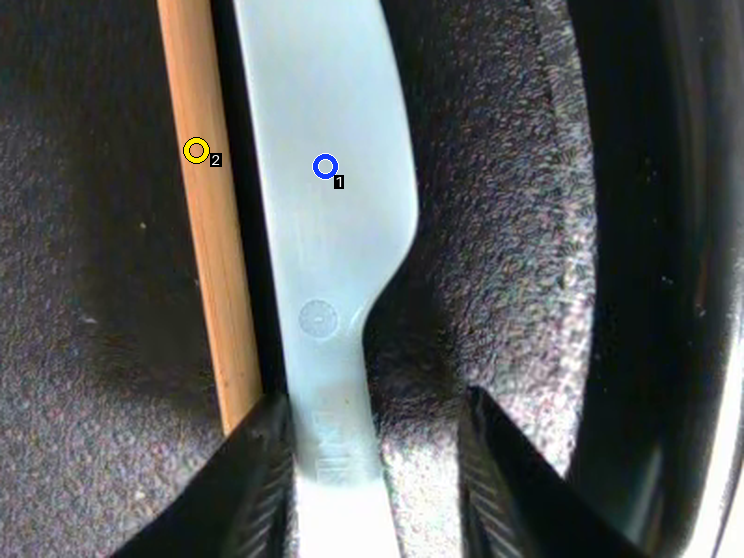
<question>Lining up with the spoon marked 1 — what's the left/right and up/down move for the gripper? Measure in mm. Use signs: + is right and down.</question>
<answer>-7, -40</answer>
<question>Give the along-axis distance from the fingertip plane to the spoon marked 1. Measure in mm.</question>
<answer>14</answer>
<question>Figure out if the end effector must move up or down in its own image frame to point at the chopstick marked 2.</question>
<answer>up</answer>
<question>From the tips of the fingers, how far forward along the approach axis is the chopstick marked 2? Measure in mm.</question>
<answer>15</answer>
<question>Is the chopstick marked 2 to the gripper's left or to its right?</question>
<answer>left</answer>
